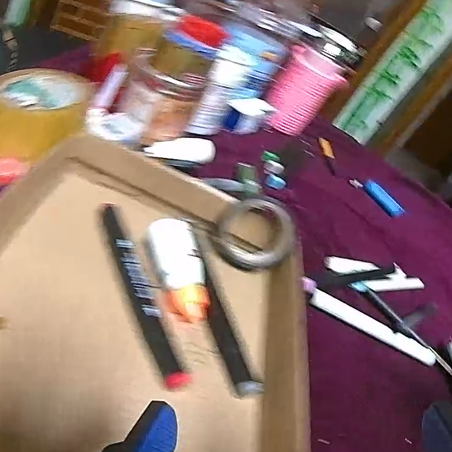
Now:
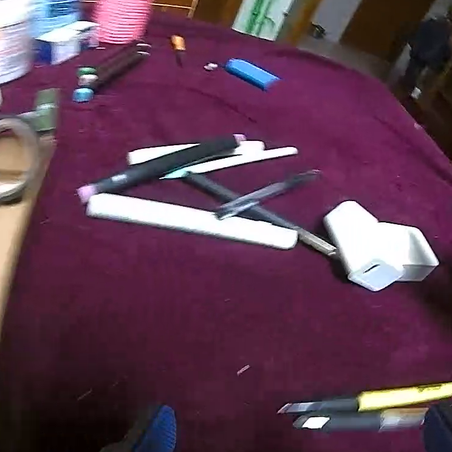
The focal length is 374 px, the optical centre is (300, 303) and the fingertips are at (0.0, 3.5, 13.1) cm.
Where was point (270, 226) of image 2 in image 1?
[419, 345]
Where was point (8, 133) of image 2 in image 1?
[262, 213]
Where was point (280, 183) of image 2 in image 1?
[422, 312]
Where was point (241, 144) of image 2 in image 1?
[395, 271]
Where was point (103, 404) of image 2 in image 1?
out of view
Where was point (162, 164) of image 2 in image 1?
[353, 277]
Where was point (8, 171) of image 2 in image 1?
[243, 240]
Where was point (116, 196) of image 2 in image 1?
[326, 294]
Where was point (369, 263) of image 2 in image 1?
out of view
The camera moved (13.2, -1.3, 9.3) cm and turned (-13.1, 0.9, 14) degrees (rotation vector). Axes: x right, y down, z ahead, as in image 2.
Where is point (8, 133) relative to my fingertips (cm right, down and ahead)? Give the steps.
In image 1: (262, 213)
Lens distortion: too large to triangulate
Depth ~ 16.9 cm
Right of the camera ~ -19.1 cm
Down from the camera ~ -11.1 cm
From the fingertips = (right, down, depth) - fingertips = (-19.1, -11.1, 16.9) - (0.0, 3.5, 13.1) = (-19.1, -14.6, 3.8) cm
Between the fingers? no
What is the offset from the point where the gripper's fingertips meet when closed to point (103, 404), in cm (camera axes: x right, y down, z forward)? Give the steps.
In image 1: out of view, so can't triangulate
Depth ~ 15.6 cm
Right of the camera ~ -9.4 cm
Down from the camera ~ 4.8 cm
From the fingertips = (right, down, depth) - fingertips = (-9.4, 4.8, 15.6) - (0.0, 3.5, 13.1) = (-9.4, 1.3, 2.5) cm
Between the fingers? no
